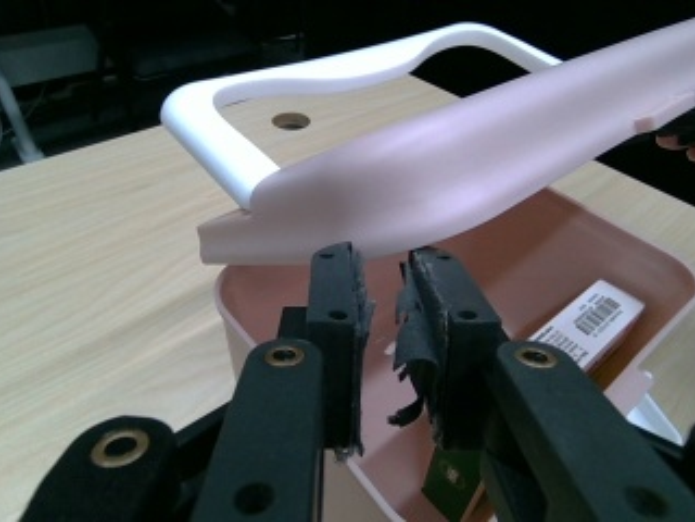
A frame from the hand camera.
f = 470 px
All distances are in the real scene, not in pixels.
<question>If I drew a straight line from pixel (452, 331) to pixel (168, 53), how long would it be?</question>
<answer>1457 mm</answer>
<question>Depth of pixel (155, 281) from the viewer?</question>
<answer>391 mm</answer>
<question>Along the viewing direction, how far away is pixel (11, 401)?</question>
<answer>305 mm</answer>
<question>Which sits further from the lens, pixel (168, 53) or pixel (639, 296)?</question>
<answer>Pixel (168, 53)</answer>
<question>How far back from the lens is pixel (680, 270)?</question>
<answer>257 mm</answer>
